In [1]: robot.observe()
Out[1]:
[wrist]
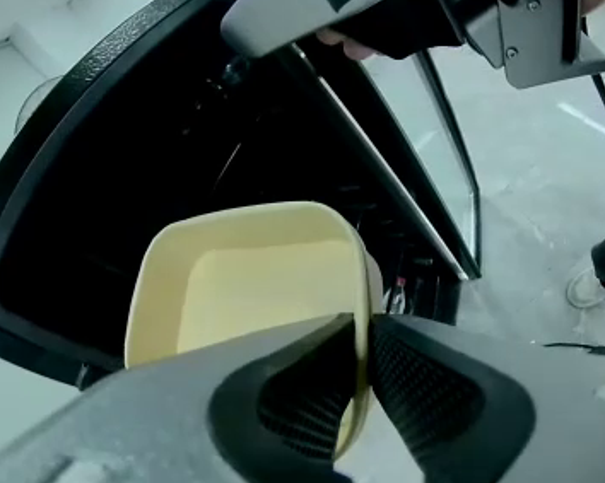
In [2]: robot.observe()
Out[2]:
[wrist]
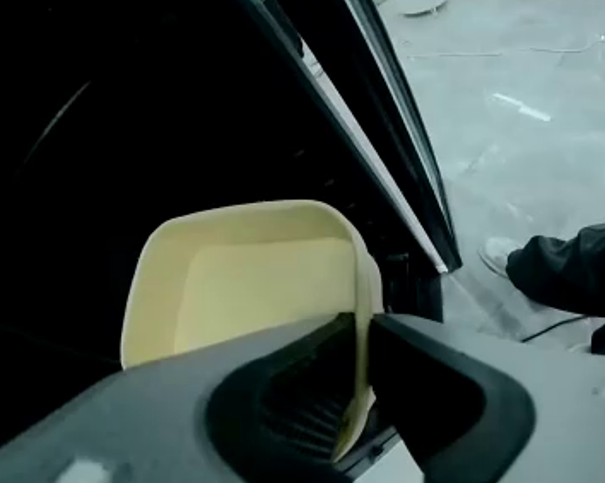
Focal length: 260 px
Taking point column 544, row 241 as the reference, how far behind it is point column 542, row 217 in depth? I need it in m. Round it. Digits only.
0.15
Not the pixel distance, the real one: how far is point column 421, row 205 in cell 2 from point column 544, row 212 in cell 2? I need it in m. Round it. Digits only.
0.57
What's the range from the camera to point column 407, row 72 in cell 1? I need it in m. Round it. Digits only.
0.47
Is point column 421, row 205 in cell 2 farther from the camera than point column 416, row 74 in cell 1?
No
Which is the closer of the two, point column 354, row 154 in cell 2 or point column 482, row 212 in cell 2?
point column 354, row 154 in cell 2
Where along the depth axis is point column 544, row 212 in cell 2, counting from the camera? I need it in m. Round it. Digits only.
0.59
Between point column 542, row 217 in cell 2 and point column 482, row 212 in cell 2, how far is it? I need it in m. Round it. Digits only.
0.20
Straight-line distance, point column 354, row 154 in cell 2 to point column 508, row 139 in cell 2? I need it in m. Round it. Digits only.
0.87
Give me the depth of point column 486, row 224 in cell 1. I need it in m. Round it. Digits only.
0.84
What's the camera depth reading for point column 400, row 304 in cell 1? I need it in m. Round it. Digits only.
0.70
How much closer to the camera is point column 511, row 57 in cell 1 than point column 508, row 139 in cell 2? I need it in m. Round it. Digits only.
0.66
